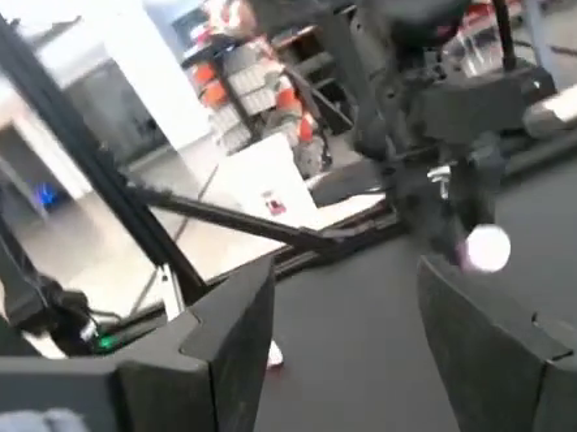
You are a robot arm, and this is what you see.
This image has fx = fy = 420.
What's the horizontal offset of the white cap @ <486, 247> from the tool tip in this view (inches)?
right 4.8 inches

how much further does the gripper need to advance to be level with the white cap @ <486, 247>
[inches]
around 7.0 inches

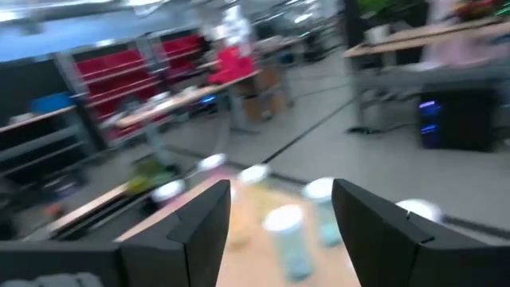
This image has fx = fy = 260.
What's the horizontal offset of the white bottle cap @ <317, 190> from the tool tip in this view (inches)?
right 1.7 inches

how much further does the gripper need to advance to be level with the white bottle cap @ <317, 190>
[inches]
around 4.0 inches

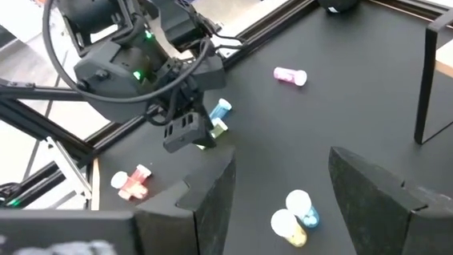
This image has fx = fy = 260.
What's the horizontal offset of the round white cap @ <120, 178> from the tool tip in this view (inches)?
left 9.6 inches

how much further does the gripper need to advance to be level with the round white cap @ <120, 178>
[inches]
around 10.7 inches

